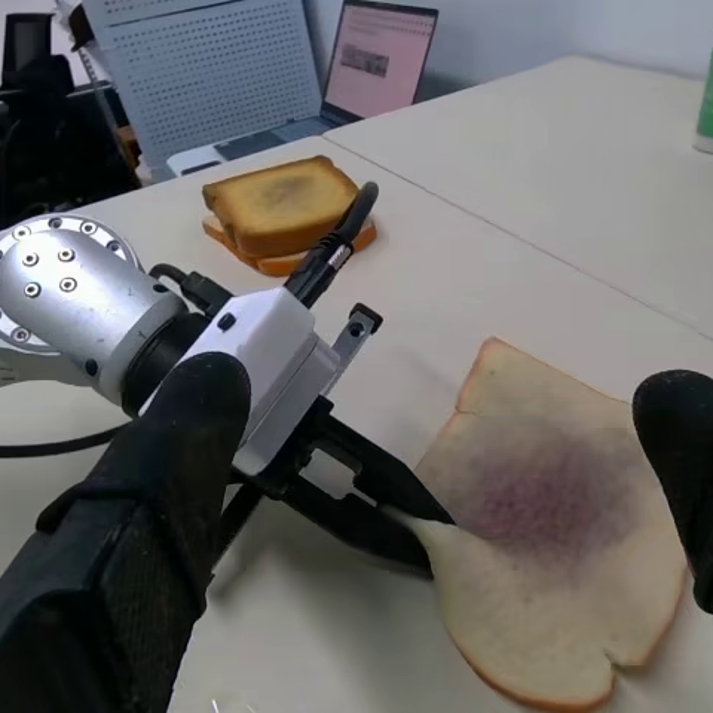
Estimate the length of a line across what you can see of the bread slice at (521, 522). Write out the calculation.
Physical size: about 10.9 cm
Opposite edges: (416, 465), (677, 608)
Apparent size = sqrt((677 - 416)^2 + (608 - 465)^2) = 298 px
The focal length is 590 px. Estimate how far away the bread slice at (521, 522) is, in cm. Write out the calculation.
Distance = focal length * physical size / apparent size = 590 * 10.9 / 298 = 21.6 cm
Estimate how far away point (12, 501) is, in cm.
27.6
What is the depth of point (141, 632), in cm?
6.3
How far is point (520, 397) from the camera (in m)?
0.272
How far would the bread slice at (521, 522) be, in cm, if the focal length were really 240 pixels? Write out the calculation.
Distance = focal length * physical size / apparent size = 240 * 10.9 / 298 = 8.8 cm
